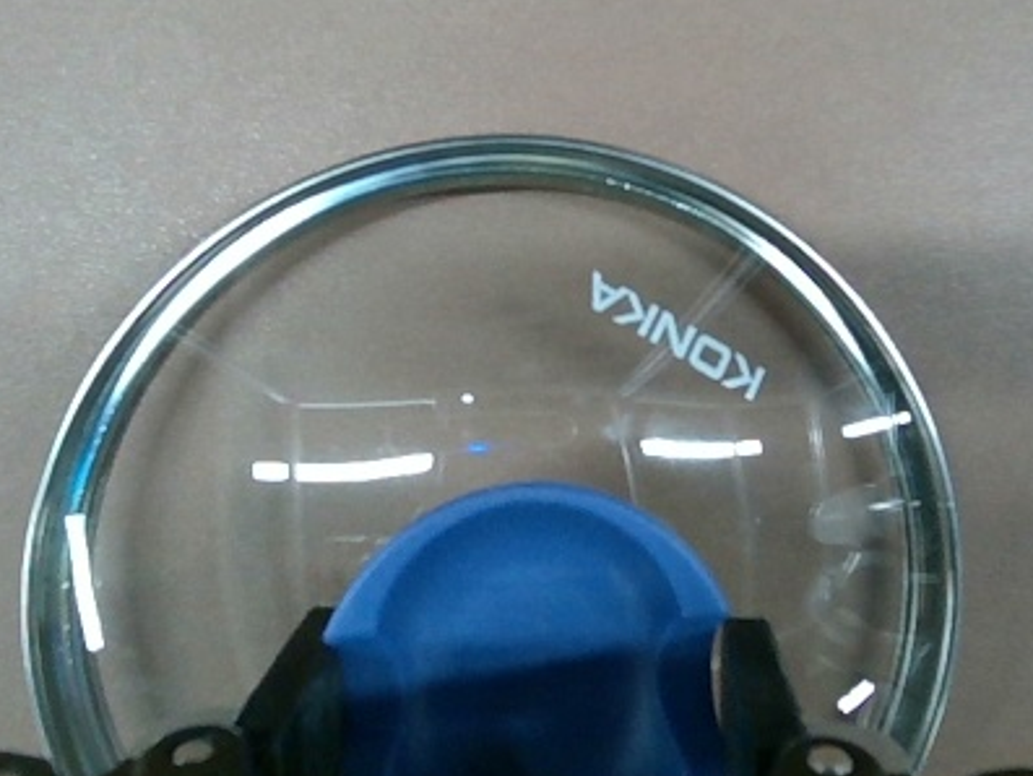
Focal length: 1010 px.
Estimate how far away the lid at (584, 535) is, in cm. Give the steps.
True size ≈ 17.1 cm
Endpoints: (29, 535), (953, 535)
Apparent size = 953 − 29 = 924 px
Distance = focal length × true size ÷ apparent size = 1010 × 17.1 ÷ 924 = 18.7 cm
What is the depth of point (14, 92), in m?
0.19
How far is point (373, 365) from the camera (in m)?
0.19
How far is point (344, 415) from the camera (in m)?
0.19
